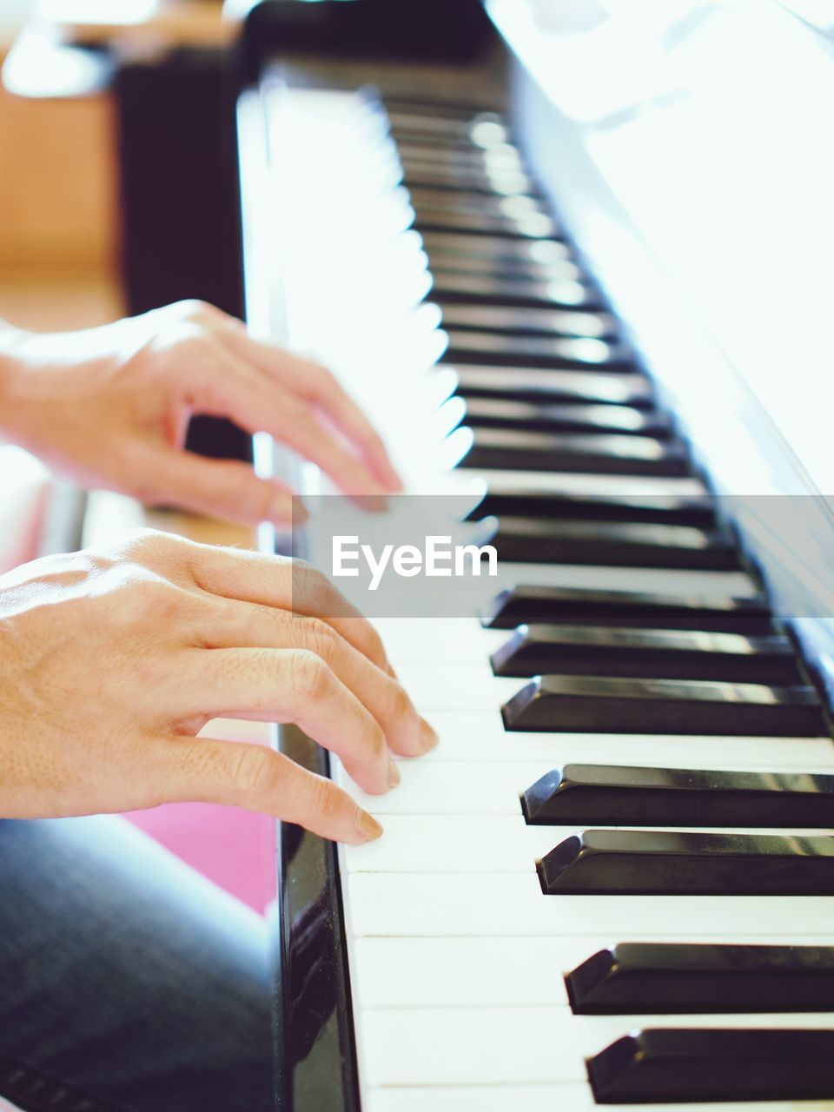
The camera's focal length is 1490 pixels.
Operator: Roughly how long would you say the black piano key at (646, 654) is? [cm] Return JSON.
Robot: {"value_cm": 8.6}
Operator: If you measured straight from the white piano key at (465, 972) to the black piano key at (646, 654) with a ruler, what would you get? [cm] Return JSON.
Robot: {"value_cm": 11.9}
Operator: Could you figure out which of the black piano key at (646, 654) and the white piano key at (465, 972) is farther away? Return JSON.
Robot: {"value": "black piano key"}
